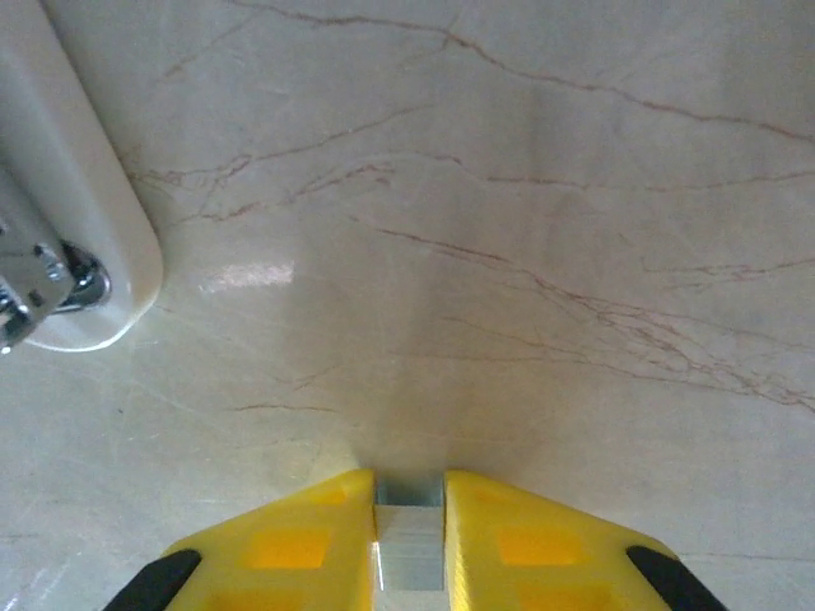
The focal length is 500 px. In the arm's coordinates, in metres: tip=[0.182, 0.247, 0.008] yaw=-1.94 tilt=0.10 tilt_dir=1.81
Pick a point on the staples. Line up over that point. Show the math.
Staples: at (408, 554)
Where the gripper would land: (409, 495)
Gap right in the picture ~ 0.000 m
Gap up in the picture ~ -0.013 m
Picture right, in the arm's axes = (cos(yaw), sin(yaw)) = (cos(-1.94), sin(-1.94)) = (-0.361, -0.933)
Picture up, in the arm's axes = (-sin(yaw), cos(yaw)) = (0.933, -0.361)
Move = gap right * picture right + gap up * picture up = 0.000 * (-0.361, -0.933) + (-0.013) * (0.933, -0.361) = (-0.012, 0.005) m
New position = tip + move = (0.182, 0.247) + (-0.012, 0.005) = (0.170, 0.252) m
Length of the move = sqrt((-0.012)**2 + 0.005**2) = 0.013 m
Lined up before the move (within 0.02 m)? 0.013 < 0.02, so yes
